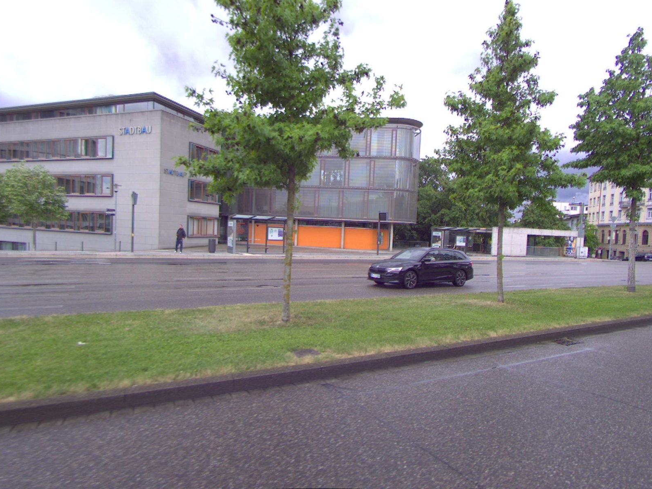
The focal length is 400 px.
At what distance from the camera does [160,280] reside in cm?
1331

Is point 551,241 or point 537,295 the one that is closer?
point 537,295

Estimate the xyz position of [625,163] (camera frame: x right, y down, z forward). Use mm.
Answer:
(9277, -2413, 12583)

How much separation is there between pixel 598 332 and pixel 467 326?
2.51 metres

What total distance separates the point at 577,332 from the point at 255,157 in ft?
20.5

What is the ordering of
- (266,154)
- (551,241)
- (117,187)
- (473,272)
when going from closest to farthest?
(266,154) → (473,272) → (117,187) → (551,241)

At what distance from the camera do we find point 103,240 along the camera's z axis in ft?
117

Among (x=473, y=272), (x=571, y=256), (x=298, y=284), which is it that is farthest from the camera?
(x=571, y=256)

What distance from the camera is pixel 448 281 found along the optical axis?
1633 cm

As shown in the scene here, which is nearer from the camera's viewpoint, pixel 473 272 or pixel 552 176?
pixel 552 176

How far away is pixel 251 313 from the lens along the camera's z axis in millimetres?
7504

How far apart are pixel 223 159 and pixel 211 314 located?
2.81 m

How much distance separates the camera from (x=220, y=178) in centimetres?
702

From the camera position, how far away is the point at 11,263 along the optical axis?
56.8 feet

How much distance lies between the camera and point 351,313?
7.58 metres

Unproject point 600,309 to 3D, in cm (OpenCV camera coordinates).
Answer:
(593, 135, 874)

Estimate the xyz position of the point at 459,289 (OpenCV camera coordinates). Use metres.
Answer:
(4.62, 1.51, 14.02)

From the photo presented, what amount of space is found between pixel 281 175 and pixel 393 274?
836 cm

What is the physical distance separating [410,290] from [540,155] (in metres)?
5.57

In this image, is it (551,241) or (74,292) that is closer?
(74,292)

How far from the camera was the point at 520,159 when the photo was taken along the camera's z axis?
9.51 metres

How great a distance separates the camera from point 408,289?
44.7ft

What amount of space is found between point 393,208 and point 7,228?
3971 cm
